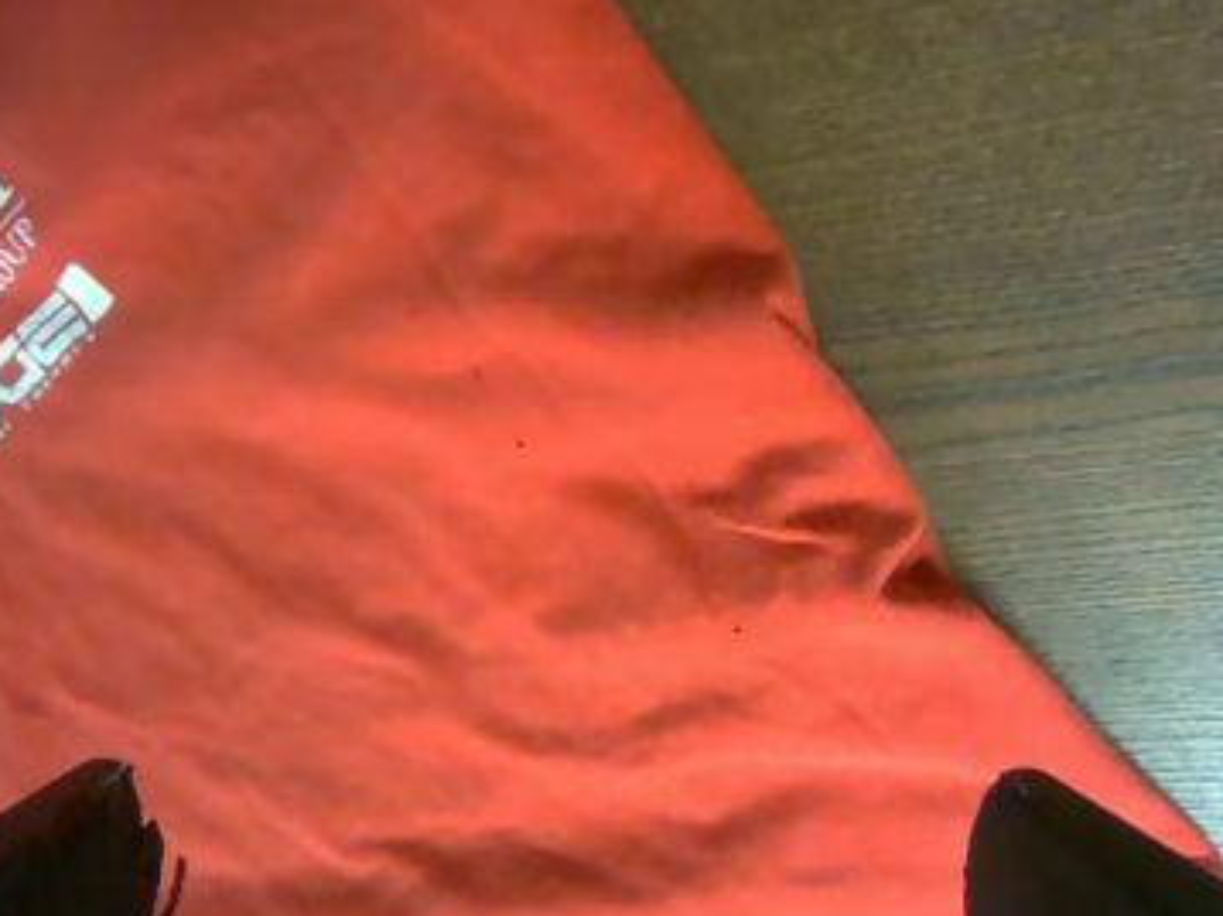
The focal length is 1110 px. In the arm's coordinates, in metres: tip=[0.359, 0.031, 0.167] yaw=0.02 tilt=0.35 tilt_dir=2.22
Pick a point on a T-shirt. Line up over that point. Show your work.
T-shirt: at (251, 435)
Spot straight below the gripper: (714, 456)
Offset right in the picture ≈ -0.120 m
Offset up in the picture ≈ -0.001 m
Picture right, in the arm's axes = (cos(yaw), sin(yaw)) = (cos(0.02), sin(0.02)) = (1.000, 0.020)
Picture up, in the arm's axes = (-sin(yaw), cos(yaw)) = (-0.020, 1.000)
Move = offset right * picture right + offset up * picture up = -0.120 * (1.000, 0.020) + (-0.001) * (-0.020, 1.000) = (-0.120, -0.003) m
Goal = tip + move = (0.359, 0.031) + (-0.120, -0.003) = (0.239, 0.028) m
Length of the move = sqrt((-0.120)^2 + (-0.003)^2) = 0.120 m
Lined up to begin with (within 0.02 m)? 0.120 >= 0.02, so no
